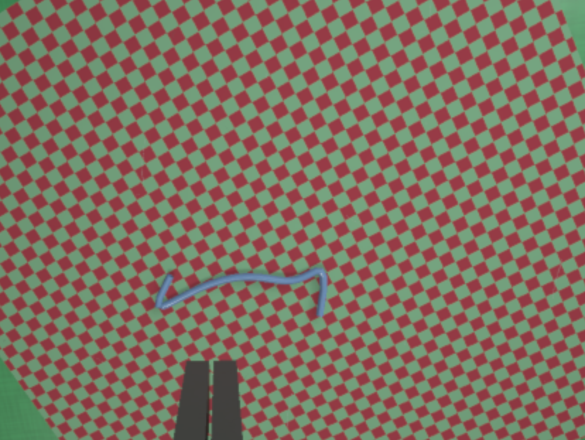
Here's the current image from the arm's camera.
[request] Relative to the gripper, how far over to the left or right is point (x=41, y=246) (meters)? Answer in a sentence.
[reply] Taken left-right from the claw, point (x=41, y=246) is located 0.111 meters to the left.
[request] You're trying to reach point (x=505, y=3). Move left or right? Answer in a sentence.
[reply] To reach point (x=505, y=3), the hand has to go right.
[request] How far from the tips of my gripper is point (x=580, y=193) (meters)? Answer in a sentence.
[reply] From the end effector fingertips to point (x=580, y=193) it is 0.278 meters.
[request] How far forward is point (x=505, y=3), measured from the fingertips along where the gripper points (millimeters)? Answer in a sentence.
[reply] Projected onto the approach axis, the distance from the fingertips to point (x=505, y=3) comes to 162 millimeters.
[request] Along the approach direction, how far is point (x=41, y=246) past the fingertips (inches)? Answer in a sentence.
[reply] Projected onto the approach axis, the distance from the fingertips to point (x=41, y=246) comes to 7.0 inches.
